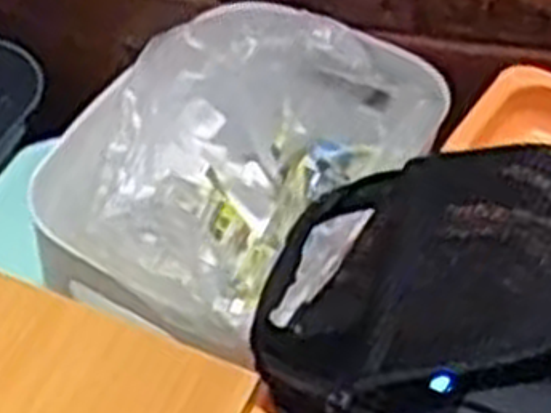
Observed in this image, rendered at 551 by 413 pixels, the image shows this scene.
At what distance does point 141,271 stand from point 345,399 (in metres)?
0.147

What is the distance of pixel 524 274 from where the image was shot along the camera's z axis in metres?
0.620

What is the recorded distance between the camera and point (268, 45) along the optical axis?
2.658 ft

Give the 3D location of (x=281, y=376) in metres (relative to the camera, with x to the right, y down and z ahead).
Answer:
(0.002, 0.075, 0.559)

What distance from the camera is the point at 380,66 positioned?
80.9 centimetres

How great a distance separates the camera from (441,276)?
60.9 centimetres

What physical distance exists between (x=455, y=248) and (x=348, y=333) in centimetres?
7.5

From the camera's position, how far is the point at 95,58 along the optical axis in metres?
0.994

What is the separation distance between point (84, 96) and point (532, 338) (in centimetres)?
52.6

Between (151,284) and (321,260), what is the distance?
0.311ft

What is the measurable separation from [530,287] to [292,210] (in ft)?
0.692

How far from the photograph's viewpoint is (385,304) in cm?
59.5

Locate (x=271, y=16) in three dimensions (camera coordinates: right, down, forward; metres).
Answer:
(-0.004, -0.125, 0.848)

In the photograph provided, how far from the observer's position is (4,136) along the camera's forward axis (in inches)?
38.58

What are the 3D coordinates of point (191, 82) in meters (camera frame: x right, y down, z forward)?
(-0.054, -0.080, 0.814)

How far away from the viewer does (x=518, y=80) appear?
2.564ft

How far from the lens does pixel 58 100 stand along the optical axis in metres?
1.035
